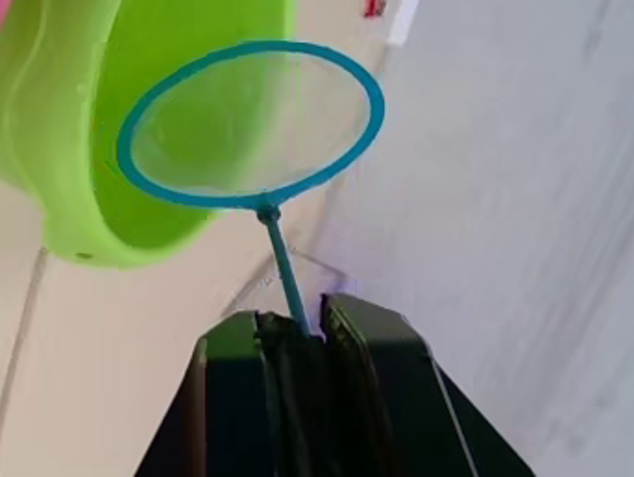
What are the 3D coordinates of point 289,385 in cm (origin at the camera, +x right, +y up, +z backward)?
(-0.3, -1.5, -7.3)

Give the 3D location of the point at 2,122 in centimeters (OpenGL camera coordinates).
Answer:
(-8.0, 2.9, -17.8)

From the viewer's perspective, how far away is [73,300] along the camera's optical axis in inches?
13.77

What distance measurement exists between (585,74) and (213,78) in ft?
1.688

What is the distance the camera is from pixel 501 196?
2.134 ft

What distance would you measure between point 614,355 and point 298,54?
1.732 ft

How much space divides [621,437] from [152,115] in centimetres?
58.6

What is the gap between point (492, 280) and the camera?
2.161 feet

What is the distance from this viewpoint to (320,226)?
69.8cm

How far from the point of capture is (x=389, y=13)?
25.09 inches

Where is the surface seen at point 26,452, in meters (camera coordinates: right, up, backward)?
(-0.155, -0.113, -0.361)

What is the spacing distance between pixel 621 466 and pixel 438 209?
272mm

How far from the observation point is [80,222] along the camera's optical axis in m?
0.189

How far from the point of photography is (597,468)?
640 millimetres

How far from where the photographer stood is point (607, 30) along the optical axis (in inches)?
24.22

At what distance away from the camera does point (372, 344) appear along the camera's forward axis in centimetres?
7.4

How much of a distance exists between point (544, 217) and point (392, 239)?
0.131m

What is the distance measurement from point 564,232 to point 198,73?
0.520 m
